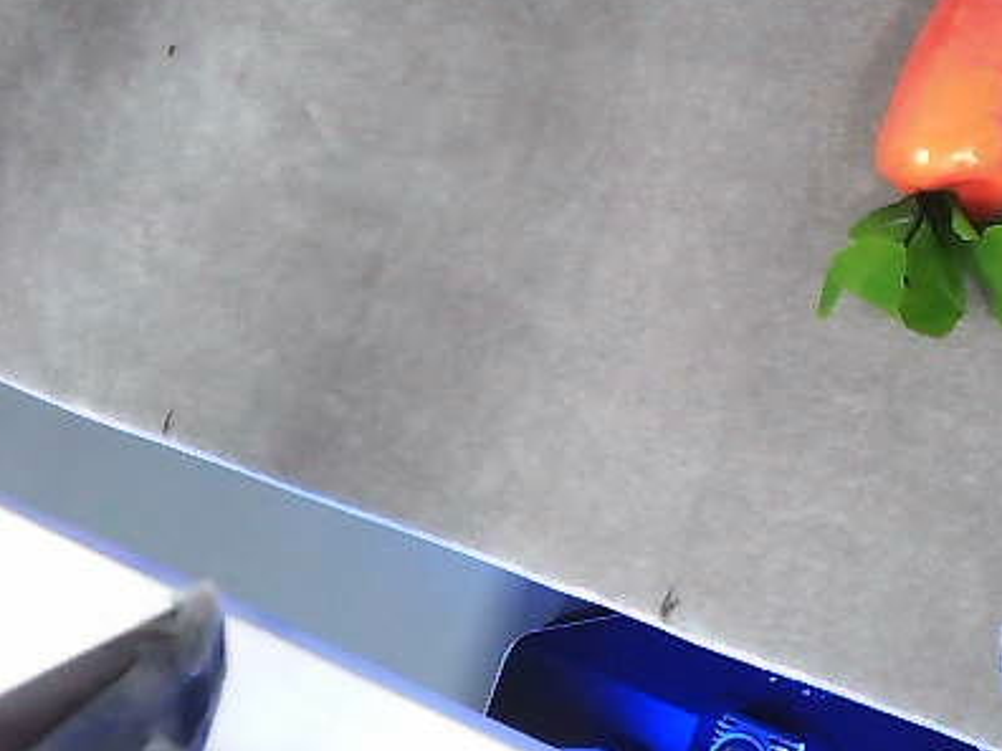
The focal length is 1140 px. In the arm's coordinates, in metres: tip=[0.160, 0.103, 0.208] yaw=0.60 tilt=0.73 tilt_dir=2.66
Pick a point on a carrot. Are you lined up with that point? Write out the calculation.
Carrot: at (983, 34)
Going straight down, the gripper lands at: (901, 675)
Gap right in the image ~ 0.036 m
Gap up in the image ~ 0.167 m
Image right, in the arm's axes = (cos(yaw), sin(yaw)) = (cos(0.60), sin(0.60)) = (0.825, 0.565)
Image up, in the arm's axes = (-sin(yaw), cos(yaw)) = (-0.565, 0.825)
Move = gap right * image right + gap up * image up = 0.036 * (0.825, 0.565) + 0.167 * (-0.565, 0.825) = (-0.065, 0.158) m
Goal = tip + move = (0.160, 0.103) + (-0.065, 0.158) = (0.095, 0.261) m
Length of the move = sqrt((-0.065)**2 + 0.158**2) = 0.171 m
Lined up (within 0.02 m)? 0.171 >= 0.02, so no
